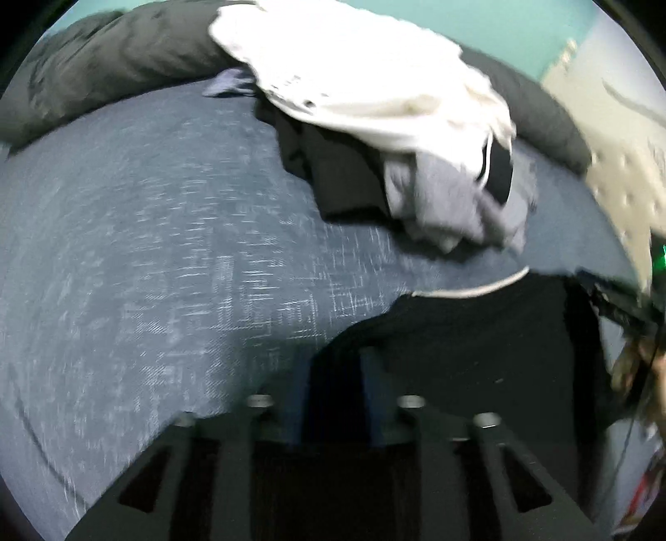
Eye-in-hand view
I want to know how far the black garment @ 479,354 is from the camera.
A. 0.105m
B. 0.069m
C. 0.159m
C
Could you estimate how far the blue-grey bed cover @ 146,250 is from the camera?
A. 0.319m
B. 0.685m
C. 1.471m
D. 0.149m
D
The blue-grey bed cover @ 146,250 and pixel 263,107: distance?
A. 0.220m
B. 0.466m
A
